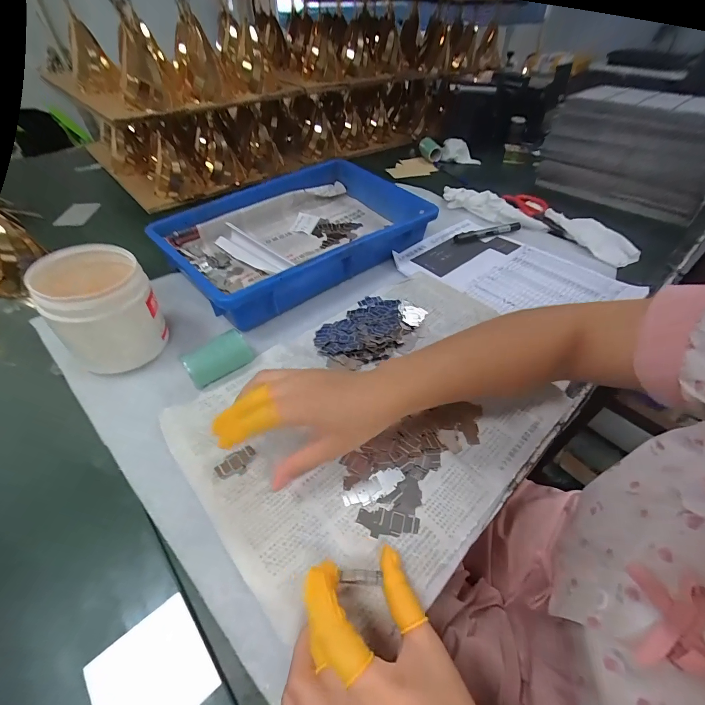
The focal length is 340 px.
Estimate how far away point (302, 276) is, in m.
0.494
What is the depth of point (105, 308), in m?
0.310
